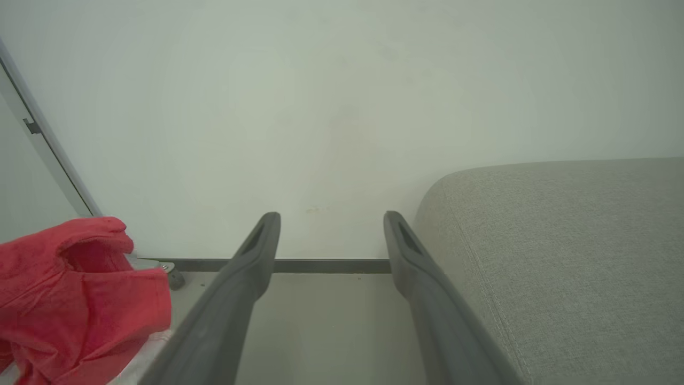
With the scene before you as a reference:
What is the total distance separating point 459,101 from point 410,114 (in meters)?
0.087

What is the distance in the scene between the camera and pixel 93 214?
728mm

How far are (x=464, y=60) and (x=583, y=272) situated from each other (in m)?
0.369

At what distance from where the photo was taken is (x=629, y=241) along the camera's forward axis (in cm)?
24.3

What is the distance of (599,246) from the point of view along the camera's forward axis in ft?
0.812

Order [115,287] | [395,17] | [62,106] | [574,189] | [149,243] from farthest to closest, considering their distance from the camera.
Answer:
1. [149,243]
2. [62,106]
3. [395,17]
4. [574,189]
5. [115,287]

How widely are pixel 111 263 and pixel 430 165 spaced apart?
526mm

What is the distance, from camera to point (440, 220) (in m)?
0.393

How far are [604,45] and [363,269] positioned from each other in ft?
2.114

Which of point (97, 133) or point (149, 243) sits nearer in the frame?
point (97, 133)

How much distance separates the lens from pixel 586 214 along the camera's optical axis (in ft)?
0.937

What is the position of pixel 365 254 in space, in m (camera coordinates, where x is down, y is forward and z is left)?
(0.112, 0.693, -0.063)

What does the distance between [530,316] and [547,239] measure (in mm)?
97

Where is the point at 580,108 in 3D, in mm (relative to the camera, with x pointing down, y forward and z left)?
(-182, 440, -417)

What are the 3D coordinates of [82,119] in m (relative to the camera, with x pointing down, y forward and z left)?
(-0.218, 0.586, 0.609)

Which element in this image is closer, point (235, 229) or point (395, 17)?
point (395, 17)

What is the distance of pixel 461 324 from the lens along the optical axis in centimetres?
6.4

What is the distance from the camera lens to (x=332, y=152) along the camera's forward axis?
0.552 metres

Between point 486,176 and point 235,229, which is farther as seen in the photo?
point 235,229

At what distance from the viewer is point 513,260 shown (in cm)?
26.8

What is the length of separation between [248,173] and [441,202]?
16.79 inches

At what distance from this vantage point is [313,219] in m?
0.653

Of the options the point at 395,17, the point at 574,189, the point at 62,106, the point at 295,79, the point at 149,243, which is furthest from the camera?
the point at 149,243
